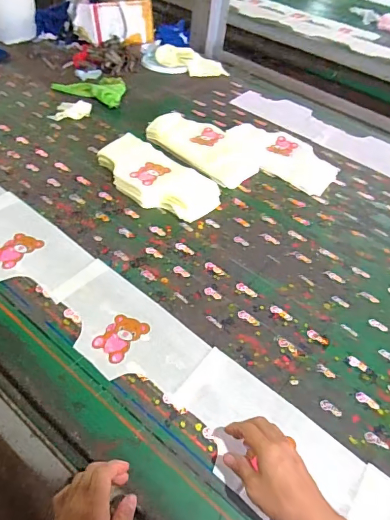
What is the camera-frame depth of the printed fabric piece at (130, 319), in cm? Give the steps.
Opposite edges: (60, 284), (182, 383)
Real size across the line of sight ≈ 26.7 cm
Size in pixels = √((182 − 60)² + (383 − 284)²) = 157 px
Focal length ≈ 390 px
Depth = focal length × real size ÷ size in pixels = 390 × 26.7 ÷ 157 = 66.3 cm
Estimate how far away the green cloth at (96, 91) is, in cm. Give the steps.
Opposite edges: (52, 83), (119, 105)
Real size across the line of sight ≈ 21.3 cm
Size in pixels = √((119 − 52)² + (105 − 83)²) = 71 px
Depth = focal length × real size ÷ size in pixels = 390 × 21.3 ÷ 71 = 117.0 cm
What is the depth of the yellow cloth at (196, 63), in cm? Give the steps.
Opposite edges: (157, 48), (228, 75)
Real size across the line of sight ≈ 26.5 cm
Size in pixels = √((228 − 157)² + (75 − 48)²) = 76 px
Depth = focal length × real size ÷ size in pixels = 390 × 26.5 ÷ 76 = 136.0 cm
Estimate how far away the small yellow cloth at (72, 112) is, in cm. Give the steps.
Opposite edges: (47, 116), (90, 114)
Real size across the line of sight ≈ 11.8 cm
Size in pixels = √((90 − 47)² + (116 − 114)²) = 43 px
Depth = focal length × real size ÷ size in pixels = 390 × 11.8 ÷ 43 = 107.0 cm
